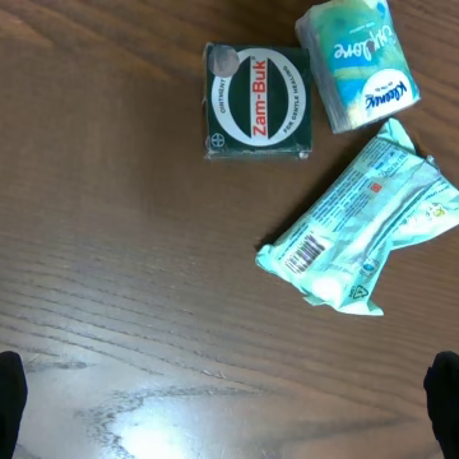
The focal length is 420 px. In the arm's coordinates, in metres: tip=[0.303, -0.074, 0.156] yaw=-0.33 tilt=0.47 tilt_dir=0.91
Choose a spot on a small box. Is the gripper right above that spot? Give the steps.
Small box: at (259, 75)
Where the gripper would land: (178, 281)
Offset right in the picture: about 0.043 m
Offset up in the picture: about 0.122 m
Picture right, in the arm's axes = (cos(yaw), sin(yaw)) = (cos(-0.33), sin(-0.33)) = (0.946, -0.324)
Picture up, in the arm's axes = (-sin(yaw), cos(yaw)) = (0.324, 0.946)
Move = offset right * picture right + offset up * picture up = 0.043 * (0.946, -0.324) + 0.122 * (0.324, 0.946) = (0.080, 0.101) m
Goal = tip + move = (0.303, -0.074) + (0.080, 0.101) = (0.383, 0.027) m
Distance to move = sqrt(0.080^2 + 0.101^2) = 0.129 m
Lined up (within 0.02 m)? 0.129 >= 0.02, so no
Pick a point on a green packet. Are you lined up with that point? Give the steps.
Green packet: at (392, 204)
Where the gripper would land: (178, 281)
Offset right in the picture: about 0.120 m
Offset up in the picture: about 0.050 m
Picture right, in the arm's axes = (cos(yaw), sin(yaw)) = (cos(-0.33), sin(-0.33)) = (0.946, -0.324)
Picture up, in the arm's axes = (-sin(yaw), cos(yaw)) = (0.324, 0.946)
Move = offset right * picture right + offset up * picture up = 0.120 * (0.946, -0.324) + 0.050 * (0.324, 0.946) = (0.130, 0.008) m
Goal = tip + move = (0.303, -0.074) + (0.130, 0.008) = (0.433, -0.066) m
Distance to move = sqrt(0.130^2 + 0.008^2) = 0.130 m
Lined up (within 0.02 m)? 0.130 >= 0.02, so no
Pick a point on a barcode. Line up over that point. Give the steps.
Barcode: at (310, 250)
Where the gripper would land: (178, 281)
Offset right in the picture: about 0.075 m
Offset up in the picture: about 0.021 m
Picture right, in the arm's axes = (cos(yaw), sin(yaw)) = (cos(-0.33), sin(-0.33)) = (0.946, -0.324)
Picture up, in the arm's axes = (-sin(yaw), cos(yaw)) = (0.324, 0.946)
Move = offset right * picture right + offset up * picture up = 0.075 * (0.946, -0.324) + 0.021 * (0.324, 0.946) = (0.078, -0.004) m
Goal = tip + move = (0.303, -0.074) + (0.078, -0.004) = (0.381, -0.078) m
Distance to move = sqrt(0.078^2 + (-0.004)^2) = 0.078 m
Lined up to begin with (within 0.02 m)? 0.078 >= 0.02, so no
